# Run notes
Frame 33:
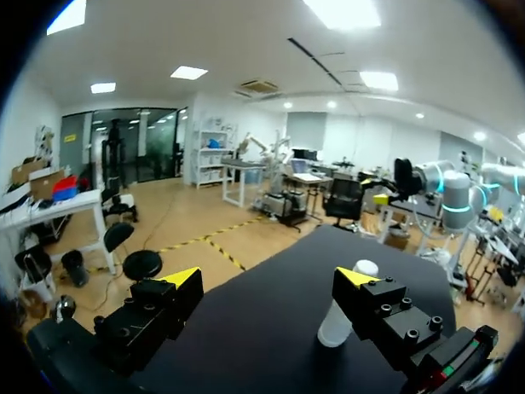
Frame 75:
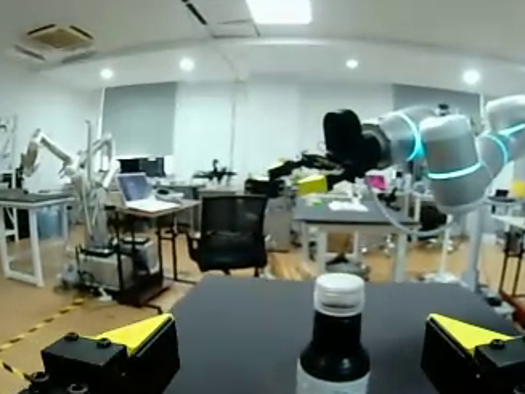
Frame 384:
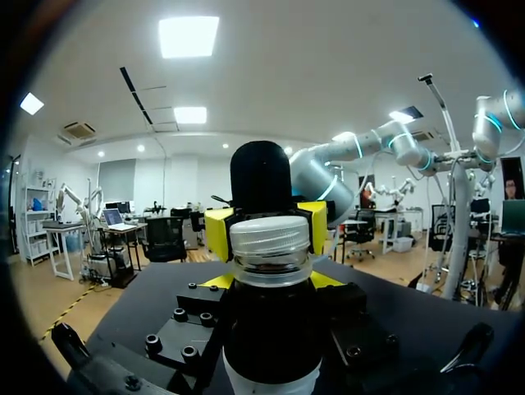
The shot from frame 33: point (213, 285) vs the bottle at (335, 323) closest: bottle at (335, 323)
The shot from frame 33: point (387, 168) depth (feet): 10.4
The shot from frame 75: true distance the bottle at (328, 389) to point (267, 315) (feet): 1.3
